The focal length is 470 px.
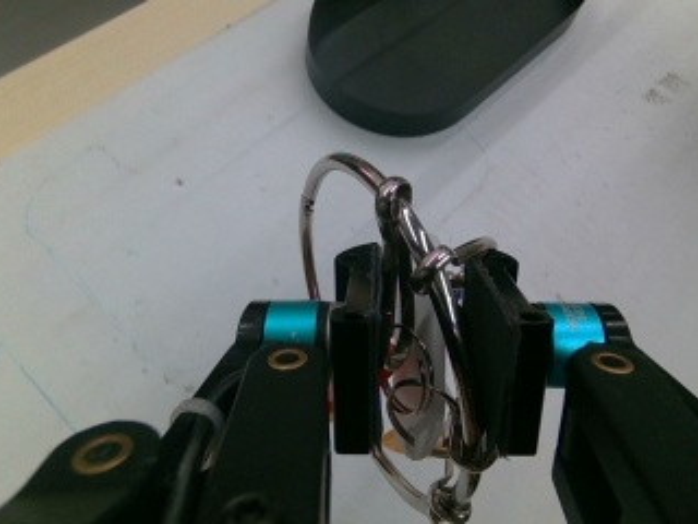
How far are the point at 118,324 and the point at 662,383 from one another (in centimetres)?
30.1

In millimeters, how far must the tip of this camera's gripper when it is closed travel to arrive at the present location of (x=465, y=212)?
249

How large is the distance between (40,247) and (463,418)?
1.031 feet

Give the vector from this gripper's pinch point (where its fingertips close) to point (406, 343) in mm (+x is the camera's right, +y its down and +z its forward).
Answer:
(-3, 14, 3)

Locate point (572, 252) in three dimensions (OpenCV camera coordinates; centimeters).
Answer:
(16.6, -0.7, 34.1)

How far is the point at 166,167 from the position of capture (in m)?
0.342

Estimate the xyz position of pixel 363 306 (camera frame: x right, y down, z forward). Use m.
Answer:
(0.003, 0.008, 0.083)

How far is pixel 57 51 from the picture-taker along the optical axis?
1.236 feet

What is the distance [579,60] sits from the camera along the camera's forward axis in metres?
0.412

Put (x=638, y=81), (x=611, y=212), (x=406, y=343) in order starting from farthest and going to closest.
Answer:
(x=638, y=81) > (x=611, y=212) > (x=406, y=343)

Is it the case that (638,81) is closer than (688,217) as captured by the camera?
No

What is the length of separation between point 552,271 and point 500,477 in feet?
0.478

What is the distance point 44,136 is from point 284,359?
0.354 m

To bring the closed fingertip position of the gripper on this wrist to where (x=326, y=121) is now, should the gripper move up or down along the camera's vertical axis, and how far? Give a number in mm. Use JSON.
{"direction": "up", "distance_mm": 115}

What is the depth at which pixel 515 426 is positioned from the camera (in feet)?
0.264

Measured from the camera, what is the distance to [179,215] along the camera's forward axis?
32.9 centimetres

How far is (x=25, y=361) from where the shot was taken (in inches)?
11.32

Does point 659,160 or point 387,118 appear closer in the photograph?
point 387,118

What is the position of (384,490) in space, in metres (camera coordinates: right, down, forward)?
(0.022, 0.134, 0.276)

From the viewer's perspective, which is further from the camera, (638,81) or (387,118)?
(638,81)

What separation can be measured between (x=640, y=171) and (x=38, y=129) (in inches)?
18.16

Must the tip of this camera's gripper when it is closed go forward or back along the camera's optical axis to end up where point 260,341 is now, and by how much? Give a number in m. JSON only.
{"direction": "back", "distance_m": 0.026}

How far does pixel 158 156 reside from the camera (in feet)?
1.131

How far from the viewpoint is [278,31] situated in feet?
1.300

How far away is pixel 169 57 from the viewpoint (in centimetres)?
38.1

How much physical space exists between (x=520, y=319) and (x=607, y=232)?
32.3cm

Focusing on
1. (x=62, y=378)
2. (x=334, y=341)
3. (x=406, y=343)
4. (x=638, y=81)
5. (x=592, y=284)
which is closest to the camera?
(x=334, y=341)
